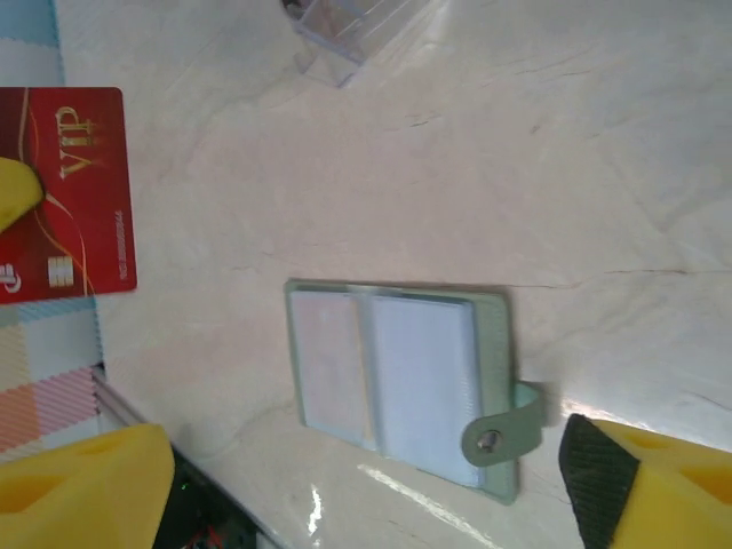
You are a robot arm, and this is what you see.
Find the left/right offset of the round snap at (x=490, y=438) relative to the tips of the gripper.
5.1 centimetres right
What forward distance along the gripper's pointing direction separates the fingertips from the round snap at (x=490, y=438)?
6.6 centimetres
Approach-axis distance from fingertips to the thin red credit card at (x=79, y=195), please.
10.2 centimetres
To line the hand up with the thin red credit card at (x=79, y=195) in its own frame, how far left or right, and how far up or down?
11.2 centimetres left, then 2.4 centimetres up
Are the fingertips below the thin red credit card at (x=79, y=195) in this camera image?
yes
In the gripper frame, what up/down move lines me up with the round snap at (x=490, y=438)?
6.7 centimetres down
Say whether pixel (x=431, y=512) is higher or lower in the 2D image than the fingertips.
lower
